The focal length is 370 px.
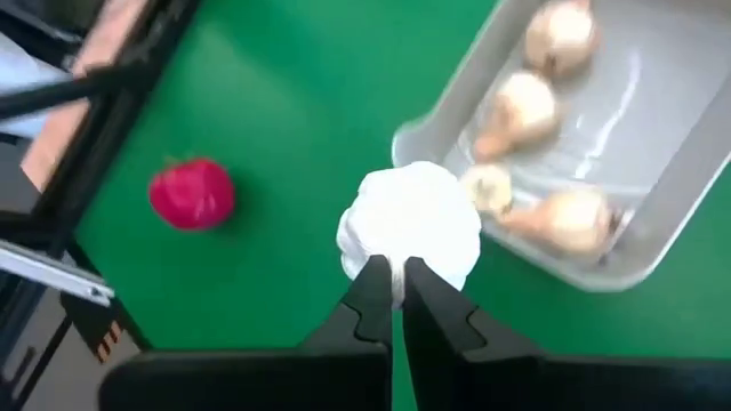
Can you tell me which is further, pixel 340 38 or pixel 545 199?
pixel 340 38

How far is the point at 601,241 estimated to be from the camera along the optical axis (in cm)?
20.3

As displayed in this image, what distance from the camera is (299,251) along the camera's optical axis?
322 millimetres

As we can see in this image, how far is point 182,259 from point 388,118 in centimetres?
25.2

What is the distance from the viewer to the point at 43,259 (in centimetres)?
39.9

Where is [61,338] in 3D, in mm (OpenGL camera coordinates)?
(-1493, -635, -1791)

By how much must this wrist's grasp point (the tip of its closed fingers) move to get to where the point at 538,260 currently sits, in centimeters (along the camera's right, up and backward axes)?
(9.5, -1.4, -11.7)

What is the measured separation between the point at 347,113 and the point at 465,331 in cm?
28.3

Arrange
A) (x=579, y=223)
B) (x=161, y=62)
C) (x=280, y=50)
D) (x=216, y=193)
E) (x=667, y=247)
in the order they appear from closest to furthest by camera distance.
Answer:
(x=667, y=247), (x=579, y=223), (x=216, y=193), (x=280, y=50), (x=161, y=62)

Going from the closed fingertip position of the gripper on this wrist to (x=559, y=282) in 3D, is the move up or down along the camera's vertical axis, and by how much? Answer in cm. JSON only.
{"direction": "down", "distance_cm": 3.0}

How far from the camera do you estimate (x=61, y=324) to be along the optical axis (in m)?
1.818

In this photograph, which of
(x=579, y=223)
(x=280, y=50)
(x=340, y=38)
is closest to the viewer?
(x=579, y=223)

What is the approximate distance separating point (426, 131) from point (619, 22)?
0.504 feet

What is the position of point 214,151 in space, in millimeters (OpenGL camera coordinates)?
(-158, 59, -384)

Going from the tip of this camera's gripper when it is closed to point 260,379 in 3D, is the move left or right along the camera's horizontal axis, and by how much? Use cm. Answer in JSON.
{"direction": "left", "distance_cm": 2.1}

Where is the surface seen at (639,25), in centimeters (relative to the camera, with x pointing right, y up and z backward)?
(18.0, 12.1, -24.2)

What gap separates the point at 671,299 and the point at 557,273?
61 mm

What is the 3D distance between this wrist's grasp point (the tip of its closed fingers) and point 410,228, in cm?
2.0

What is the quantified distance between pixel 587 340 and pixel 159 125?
46.2cm

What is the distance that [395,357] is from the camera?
27.3 cm

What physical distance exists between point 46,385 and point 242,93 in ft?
7.184

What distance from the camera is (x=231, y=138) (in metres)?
0.376

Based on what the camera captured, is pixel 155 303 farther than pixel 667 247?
Yes

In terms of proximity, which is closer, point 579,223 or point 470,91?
point 579,223

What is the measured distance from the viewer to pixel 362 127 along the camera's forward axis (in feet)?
1.039

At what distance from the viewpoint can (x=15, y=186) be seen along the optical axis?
0.479m

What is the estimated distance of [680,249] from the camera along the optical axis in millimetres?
216
